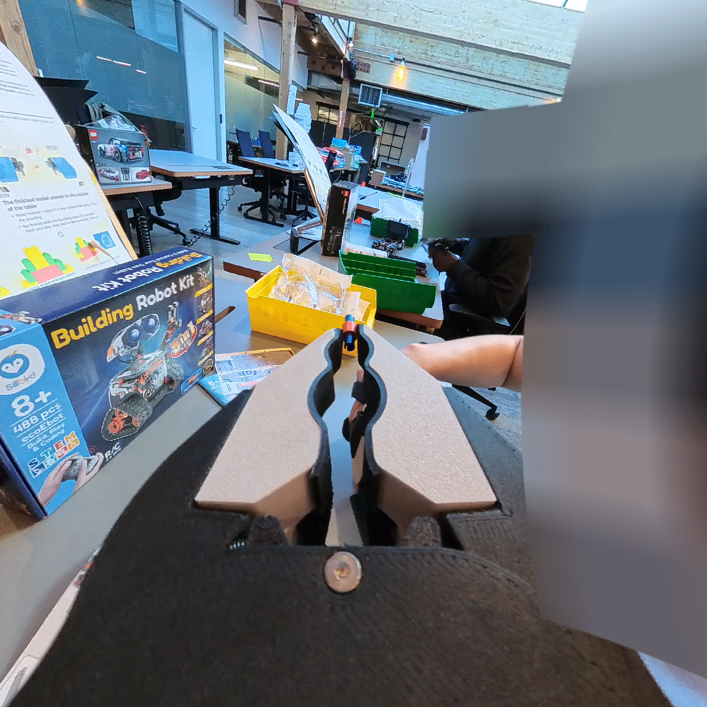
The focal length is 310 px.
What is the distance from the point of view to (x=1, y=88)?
0.360m

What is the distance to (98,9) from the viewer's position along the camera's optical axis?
3.684 meters

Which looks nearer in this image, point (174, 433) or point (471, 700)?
point (471, 700)

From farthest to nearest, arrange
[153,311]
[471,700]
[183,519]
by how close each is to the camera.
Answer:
[153,311] > [183,519] > [471,700]

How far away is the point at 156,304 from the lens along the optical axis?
0.397 m

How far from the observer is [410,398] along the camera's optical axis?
91mm

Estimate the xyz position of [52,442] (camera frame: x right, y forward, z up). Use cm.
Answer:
(-31.1, 31.7, -9.3)

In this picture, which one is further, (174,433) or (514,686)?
(174,433)

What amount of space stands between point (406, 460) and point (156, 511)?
54mm

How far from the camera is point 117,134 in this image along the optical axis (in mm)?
1709

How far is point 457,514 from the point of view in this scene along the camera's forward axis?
6.2cm

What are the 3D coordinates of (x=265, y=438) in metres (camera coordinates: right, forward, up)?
(-0.022, 0.079, -0.022)

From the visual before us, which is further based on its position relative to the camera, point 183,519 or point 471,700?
point 183,519

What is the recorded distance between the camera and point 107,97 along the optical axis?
13.305ft

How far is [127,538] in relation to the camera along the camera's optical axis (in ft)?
0.190

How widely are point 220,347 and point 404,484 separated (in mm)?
666

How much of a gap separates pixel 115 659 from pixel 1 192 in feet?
1.710

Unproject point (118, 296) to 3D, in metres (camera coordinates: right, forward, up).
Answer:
(-0.257, 0.339, 0.062)

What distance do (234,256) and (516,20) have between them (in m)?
6.212

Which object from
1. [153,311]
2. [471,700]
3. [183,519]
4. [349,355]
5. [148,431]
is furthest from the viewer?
[349,355]

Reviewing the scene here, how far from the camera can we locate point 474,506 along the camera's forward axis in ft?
0.207

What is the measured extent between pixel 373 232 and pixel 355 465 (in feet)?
5.252

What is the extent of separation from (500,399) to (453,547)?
211.9 centimetres
